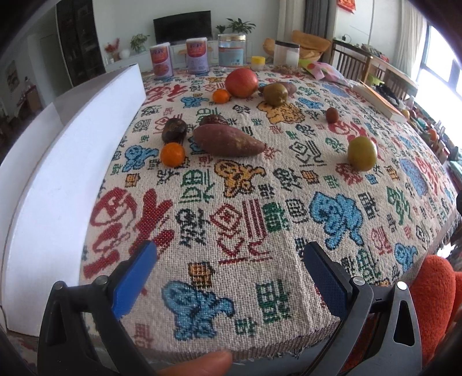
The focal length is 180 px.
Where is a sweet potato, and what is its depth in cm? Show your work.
Location: (227, 141)
Edge pixels: (193, 139), (262, 142)
Apparent size = sqrt((262 - 193)**2 + (142 - 139)**2) = 69 px
Physical size ~ 8.6 cm
Depth = focal length * physical size / apparent size = 180 * 8.6 / 69 = 22.4 cm
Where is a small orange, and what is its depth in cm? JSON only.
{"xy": [172, 155], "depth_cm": 20.7}
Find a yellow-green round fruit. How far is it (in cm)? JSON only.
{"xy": [361, 152], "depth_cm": 19.3}
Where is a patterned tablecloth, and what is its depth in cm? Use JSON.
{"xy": [260, 231], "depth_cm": 16.9}
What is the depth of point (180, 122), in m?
0.24
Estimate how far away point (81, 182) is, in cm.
16.0
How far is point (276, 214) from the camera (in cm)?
17.8
